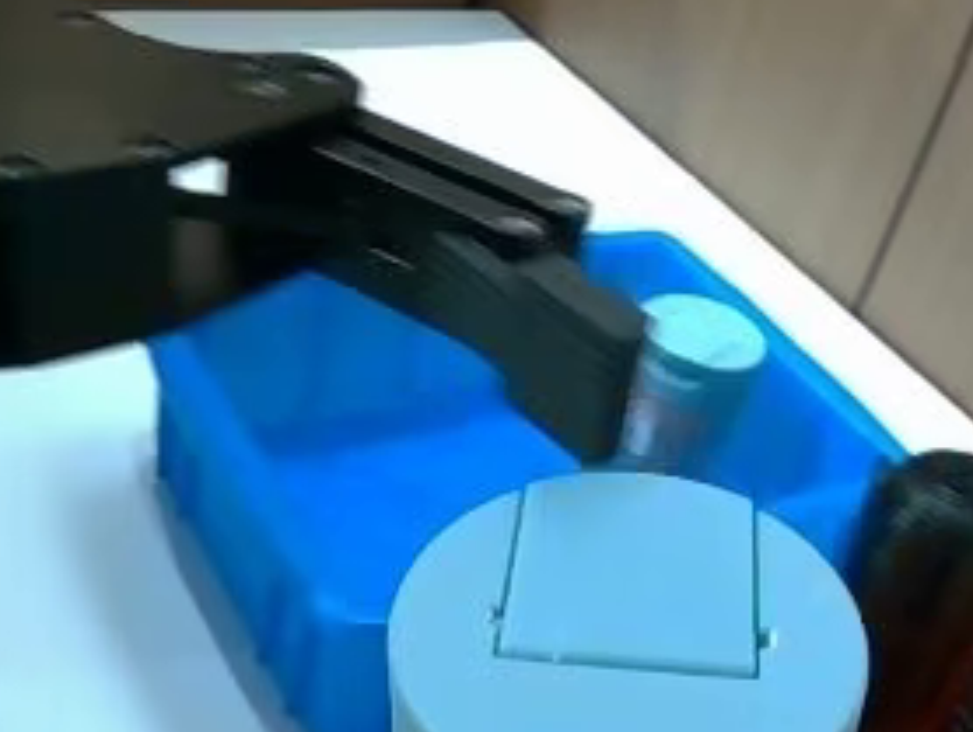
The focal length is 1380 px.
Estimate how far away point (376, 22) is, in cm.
88.0
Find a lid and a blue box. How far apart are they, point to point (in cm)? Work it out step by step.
Lid: pixel (624, 649), depth ≈ 13.4 cm
Blue box: pixel (337, 429), depth ≈ 54.7 cm
Gap across the image ≈ 10.3 cm
Depth gap = 54.7 − 13.4 = 41.3 cm
Total distance = √(gap across the image² + depth gap²) = √(10.3² + 41.3²) = 42.6 cm
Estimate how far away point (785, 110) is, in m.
0.748
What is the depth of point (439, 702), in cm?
13.0
